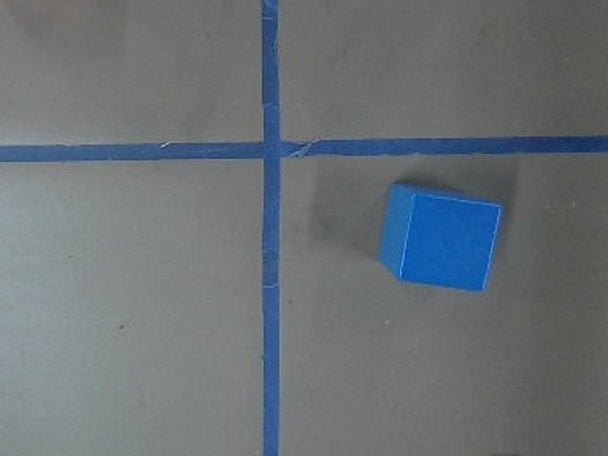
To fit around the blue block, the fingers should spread 2.4 in.
